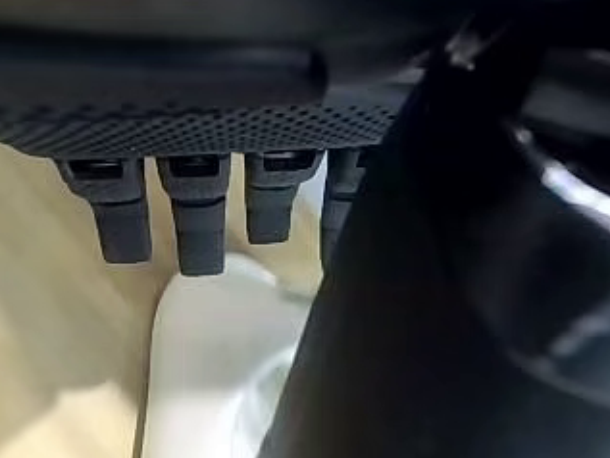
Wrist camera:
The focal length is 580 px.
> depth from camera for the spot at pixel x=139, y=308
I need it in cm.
25.4cm
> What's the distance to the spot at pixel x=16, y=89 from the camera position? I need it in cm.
5.9cm
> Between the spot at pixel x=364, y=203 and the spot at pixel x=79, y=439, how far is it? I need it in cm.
16.7cm
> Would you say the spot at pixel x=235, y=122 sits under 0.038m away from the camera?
nope
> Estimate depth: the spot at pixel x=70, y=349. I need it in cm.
20.9cm
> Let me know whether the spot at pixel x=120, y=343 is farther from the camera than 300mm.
nope
